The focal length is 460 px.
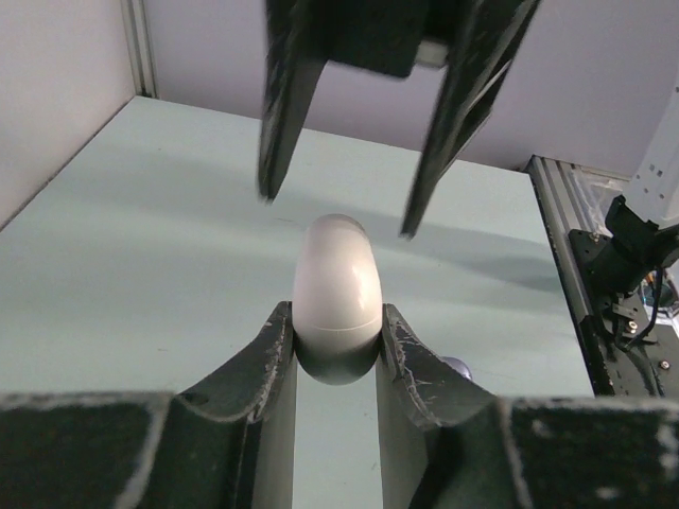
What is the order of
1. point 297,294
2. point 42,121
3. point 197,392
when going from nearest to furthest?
point 197,392 → point 297,294 → point 42,121

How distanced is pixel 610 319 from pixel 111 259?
0.611 m

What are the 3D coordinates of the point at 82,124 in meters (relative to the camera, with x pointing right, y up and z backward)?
(-0.376, 0.190, -0.671)

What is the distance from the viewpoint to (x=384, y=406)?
4.16 inches

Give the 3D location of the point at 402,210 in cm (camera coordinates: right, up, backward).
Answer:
(9.4, 6.6, -68.1)

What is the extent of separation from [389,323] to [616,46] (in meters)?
0.805

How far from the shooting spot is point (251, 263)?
1.840 ft

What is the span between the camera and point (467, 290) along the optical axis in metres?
0.586

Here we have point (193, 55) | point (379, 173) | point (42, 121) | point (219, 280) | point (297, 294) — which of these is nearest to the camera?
point (297, 294)

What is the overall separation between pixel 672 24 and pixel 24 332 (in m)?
0.951

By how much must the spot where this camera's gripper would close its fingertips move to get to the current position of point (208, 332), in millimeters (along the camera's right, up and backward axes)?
(-139, -63, -335)

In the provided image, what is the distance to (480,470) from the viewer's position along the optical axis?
0.043 m

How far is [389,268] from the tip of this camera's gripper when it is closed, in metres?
0.447

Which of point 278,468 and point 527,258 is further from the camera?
point 527,258

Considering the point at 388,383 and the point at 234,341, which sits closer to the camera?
the point at 388,383

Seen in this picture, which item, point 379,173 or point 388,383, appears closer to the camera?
point 388,383

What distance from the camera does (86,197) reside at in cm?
59.9

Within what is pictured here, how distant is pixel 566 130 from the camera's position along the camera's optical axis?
0.813m

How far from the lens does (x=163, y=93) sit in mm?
849

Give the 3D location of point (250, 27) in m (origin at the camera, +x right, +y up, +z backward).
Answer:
(-0.146, 0.376, -0.754)

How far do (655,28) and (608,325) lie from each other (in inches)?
18.85

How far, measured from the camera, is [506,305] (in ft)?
1.891

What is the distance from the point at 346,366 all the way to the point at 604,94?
33.09 inches

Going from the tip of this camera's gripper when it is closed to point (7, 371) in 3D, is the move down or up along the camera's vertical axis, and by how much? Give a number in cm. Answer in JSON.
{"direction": "down", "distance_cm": 8.9}

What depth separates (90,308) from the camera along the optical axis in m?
0.484

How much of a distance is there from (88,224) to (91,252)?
1.98 inches

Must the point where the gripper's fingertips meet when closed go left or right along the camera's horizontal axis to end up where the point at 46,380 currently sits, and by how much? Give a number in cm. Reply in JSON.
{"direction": "left", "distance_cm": 27.2}
